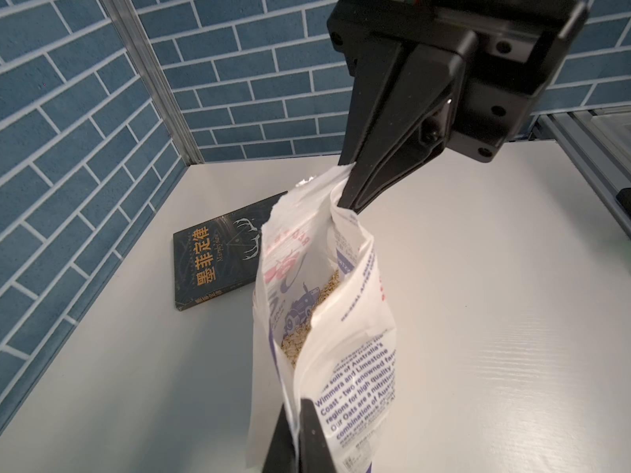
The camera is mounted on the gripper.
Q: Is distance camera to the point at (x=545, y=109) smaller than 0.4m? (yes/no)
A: no
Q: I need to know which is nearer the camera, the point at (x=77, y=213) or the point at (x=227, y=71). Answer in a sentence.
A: That's the point at (x=77, y=213).
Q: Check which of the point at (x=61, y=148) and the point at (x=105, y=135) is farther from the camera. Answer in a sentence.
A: That's the point at (x=105, y=135).
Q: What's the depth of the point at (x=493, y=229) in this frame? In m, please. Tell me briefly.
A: Maybe 0.370m.
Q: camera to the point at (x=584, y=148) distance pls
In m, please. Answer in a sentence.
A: The point at (x=584, y=148) sits about 0.453m away.
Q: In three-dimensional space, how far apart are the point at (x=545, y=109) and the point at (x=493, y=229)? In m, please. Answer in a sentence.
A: I get 0.307m.
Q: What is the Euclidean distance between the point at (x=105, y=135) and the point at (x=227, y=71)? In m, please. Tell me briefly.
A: Roughly 0.243m.
